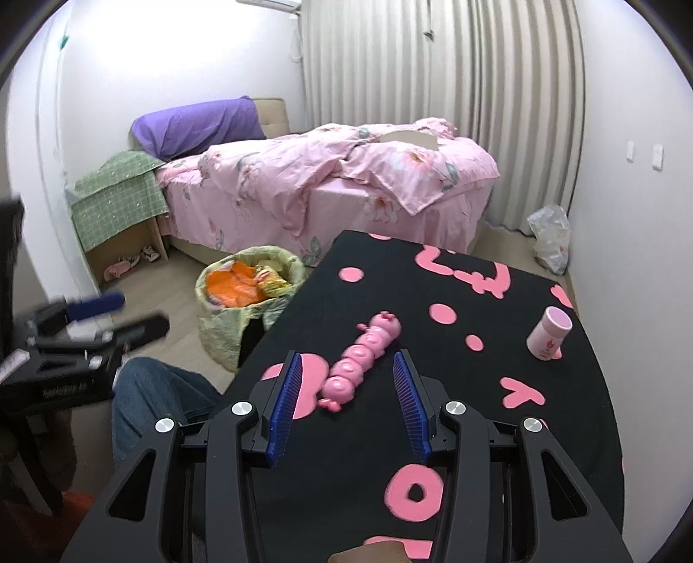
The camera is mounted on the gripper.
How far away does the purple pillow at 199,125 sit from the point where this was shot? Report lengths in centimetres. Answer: 155.9cm.
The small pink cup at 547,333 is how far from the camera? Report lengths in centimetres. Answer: 30.0cm.
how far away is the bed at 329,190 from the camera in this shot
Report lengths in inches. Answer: 27.6in.
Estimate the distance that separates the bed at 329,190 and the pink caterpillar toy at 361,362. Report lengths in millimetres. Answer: 546mm.
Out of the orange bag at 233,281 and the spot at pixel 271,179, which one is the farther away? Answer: The spot at pixel 271,179.
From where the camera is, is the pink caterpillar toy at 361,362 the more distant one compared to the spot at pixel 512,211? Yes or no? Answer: No.
